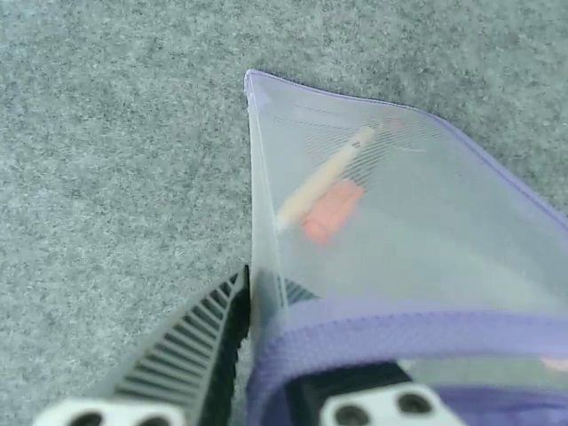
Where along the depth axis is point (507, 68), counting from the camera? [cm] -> 28.3
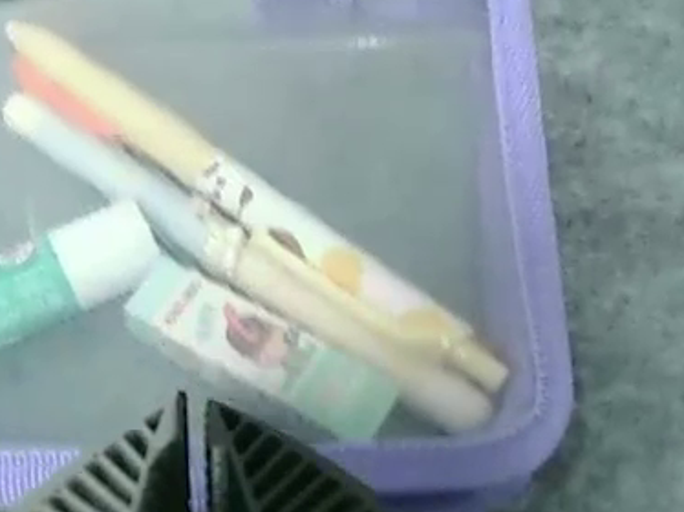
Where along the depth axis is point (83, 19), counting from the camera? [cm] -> 23.6
